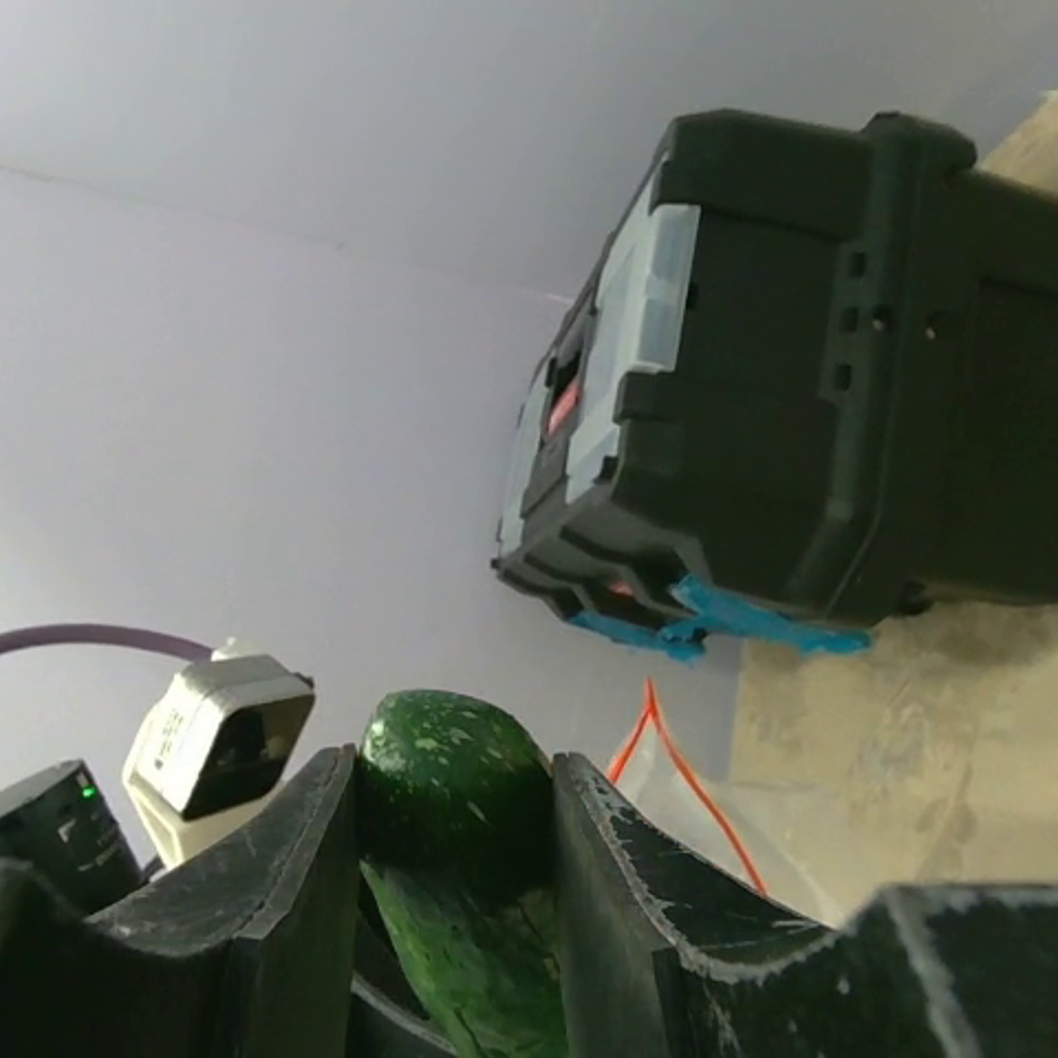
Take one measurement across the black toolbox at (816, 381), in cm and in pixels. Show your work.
Actual size ≈ 20.2 cm
Edge pixels: (796, 620), (838, 130)
Size in the image = √((838 - 796)² + (620 - 130)²) = 492 px
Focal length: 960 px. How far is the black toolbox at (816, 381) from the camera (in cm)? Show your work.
Depth = focal length × actual size / size in the image = 960 × 20.2 / 492 = 39.4 cm
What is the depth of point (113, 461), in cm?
76.7
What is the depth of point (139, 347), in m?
0.791
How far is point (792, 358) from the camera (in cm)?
37.9
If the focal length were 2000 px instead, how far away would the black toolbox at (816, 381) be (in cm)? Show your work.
Depth = focal length × actual size / size in the image = 2000 × 20.2 / 492 = 82.1 cm
